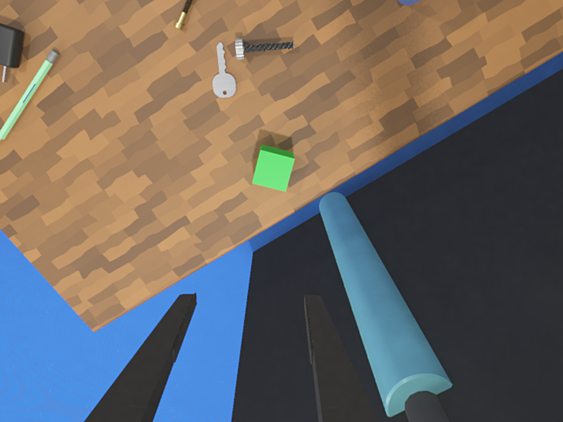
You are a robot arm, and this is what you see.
Input: How far is it from the fingertips to the block at <274, 168>?
A. 0.391 m
B. 0.259 m
C. 0.590 m
D. 0.889 m
Output: B. 0.259 m
Input: Please tell me how far I should go up or down in the gripper frame to center on the pencil at <28, 93>.
A. up by 0.065 m
B. down by 0.065 m
Output: A. up by 0.065 m
Input: fingertips to the key at <223, 78>, full move in tool frame pls
A. left by 0.044 m / up by 0.079 m / forward by 0.289 m
B. right by 0.044 m / up by 0.079 m / forward by 0.289 m
C. left by 0.044 m / down by 0.079 m / forward by 0.289 m
D. right by 0.044 m / down by 0.079 m / forward by 0.289 m
Output: A. left by 0.044 m / up by 0.079 m / forward by 0.289 m
Input: What translation, sideways and vertical only, points the jaws at the bolt at <183, 16>?
A. left by 0.078 m / up by 0.134 m
B. left by 0.078 m / down by 0.134 m
C. right by 0.078 m / up by 0.134 m
D. right by 0.078 m / down by 0.134 m
Output: A. left by 0.078 m / up by 0.134 m
Input: Which horizontal and vertical shift centers the end effector on the spot at <561, 19>?
A. right by 0.281 m / up by 0.133 m
B. right by 0.281 m / down by 0.133 m
C. left by 0.281 m / down by 0.133 m
D. left by 0.281 m / up by 0.133 m
Output: A. right by 0.281 m / up by 0.133 m
Input: What is the current distance between the fingertips and the bolt at <258, 48>?
A. 0.300 m
B. 0.606 m
Output: A. 0.300 m
Input: Must the end effector translate rightward to align with the pencil at <28, 93>?
A. Yes
B. No
Output: B. No
